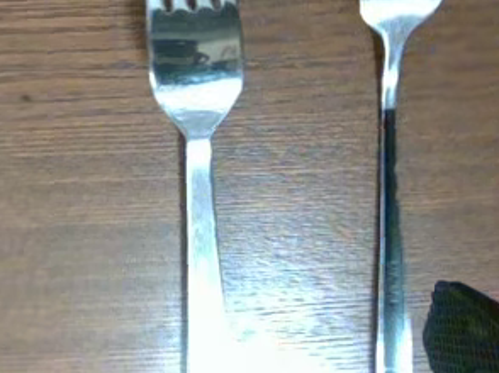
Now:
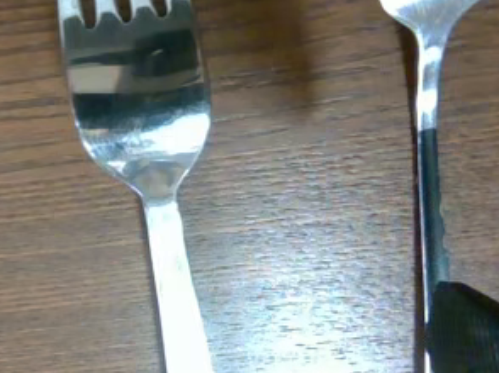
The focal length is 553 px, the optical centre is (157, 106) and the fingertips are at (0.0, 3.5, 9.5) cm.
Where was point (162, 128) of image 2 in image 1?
[209, 88]
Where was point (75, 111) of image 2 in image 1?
[153, 74]
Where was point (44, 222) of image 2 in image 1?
[109, 157]
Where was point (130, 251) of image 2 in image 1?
[168, 184]
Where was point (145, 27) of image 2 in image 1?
[204, 18]
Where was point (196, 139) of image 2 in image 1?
[230, 102]
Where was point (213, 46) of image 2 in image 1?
[244, 38]
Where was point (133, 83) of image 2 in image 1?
[194, 58]
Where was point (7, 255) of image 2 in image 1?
[78, 179]
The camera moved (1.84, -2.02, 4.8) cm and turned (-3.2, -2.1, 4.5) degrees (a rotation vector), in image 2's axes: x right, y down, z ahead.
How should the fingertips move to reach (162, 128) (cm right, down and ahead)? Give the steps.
Match in image 1: (209, 88)
Lens distortion: small
Without the rotation = (209, 88) rotated by (3.2, 2.1, -4.5) degrees = (227, 52)
Shift in y = 52 − 128 = -76 px
Pixels from centre = 52 − 106 = -54 px
Depth = (focal length × move down − pixels from centre × move ahead) ÷ shift = (553 × (-2.02) − (-54) × 4.8) ÷ (-76) = (-1117.06 − (-259.2)) ÷ (-76) = -857.86 ÷ (-76) = 11.3 cm
Right of the camera = (x − centre x) × depth ÷ focal length = (162 − 157) × 11.3 ÷ 553 = 0.1 cm
Down from the camera = (y − centre y) × depth ÷ focal length = (128 − 106) × 11.3 ÷ 553 = 0.4 cm
From the fingertips = (right, down, depth) − fingertips = (0.1, 0.4, 11.3) − (0.0, 3.5, 9.5) = (0.1, -3.1, 1.8) cm
Between the fingers? no
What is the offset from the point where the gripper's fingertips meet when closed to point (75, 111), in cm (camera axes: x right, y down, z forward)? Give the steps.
Match in image 1: (153, 74)
Lens distortion: small
Without the rotation = (153, 74) rotated by (3.2, 2.1, -4.5) degrees = (170, 43)
Shift in x = 170 − 75 = 95 px
Pixels from centre = 170 − 157 = 13 px
Depth = (focal length × move right − pixels from centre × move ahead) ÷ shift = (553 × 1.84 − 13 × 4.8) ÷ 95 = (1017.52 − 62.4) ÷ 95 = 955.12 ÷ 95 = 10.1 cm
Right of the camera = (x − centre x) × depth ÷ focal length = (75 − 157) × 10.1 ÷ 553 = -1.5 cm
Down from the camera = (y − centre y) × depth ÷ focal length = (111 − 106) × 10.1 ÷ 553 = 0.1 cm
From the fingertips = (right, down, depth) − fingertips = (-1.5, 0.1, 10.1) − (0.0, 3.5, 9.5) = (-1.5, -3.4, 0.6) cm
Between the fingers? no
